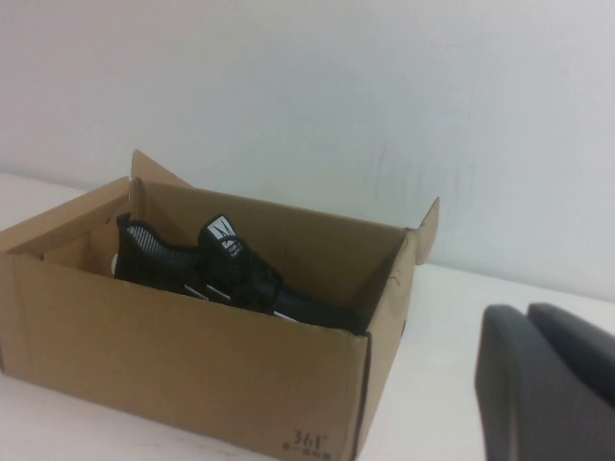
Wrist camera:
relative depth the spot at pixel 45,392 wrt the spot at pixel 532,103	-0.189 m
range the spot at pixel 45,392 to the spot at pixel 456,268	0.535 m
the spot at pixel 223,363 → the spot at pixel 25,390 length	0.193 m
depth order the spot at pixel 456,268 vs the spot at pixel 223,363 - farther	The spot at pixel 456,268
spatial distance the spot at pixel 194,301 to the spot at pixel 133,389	0.113 m
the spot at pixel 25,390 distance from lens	0.495 m
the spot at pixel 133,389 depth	0.469 m
